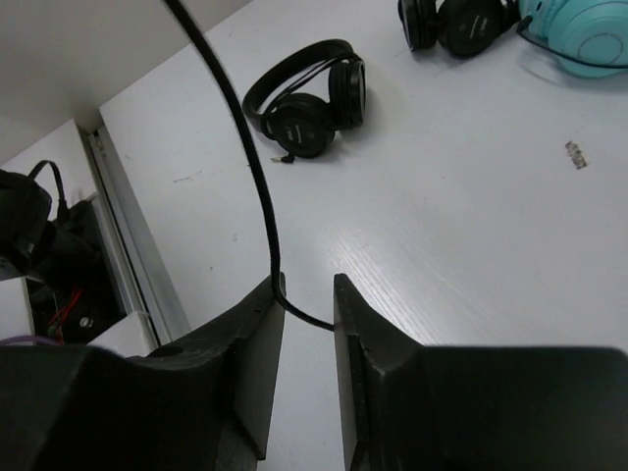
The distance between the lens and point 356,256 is 35.8 centimetres.
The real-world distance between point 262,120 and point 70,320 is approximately 30.4 centimetres.
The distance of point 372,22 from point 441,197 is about 29.6 centimetres.
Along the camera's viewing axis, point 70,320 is 41.9 centimetres out.
